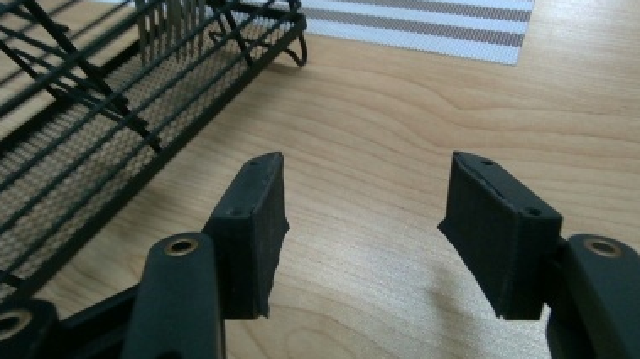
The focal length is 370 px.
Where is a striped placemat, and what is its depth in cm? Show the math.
Pixel: (453, 10)
Opposite edges: (304, 10), (531, 10)
Size in the image = 531 - 304 = 227 px
Physical size ≈ 13.6 cm
Depth = focal length * physical size / size in the image = 370 * 13.6 / 227 = 22.2 cm
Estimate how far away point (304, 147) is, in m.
0.171
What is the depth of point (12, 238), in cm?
16.3
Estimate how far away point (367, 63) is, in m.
0.200
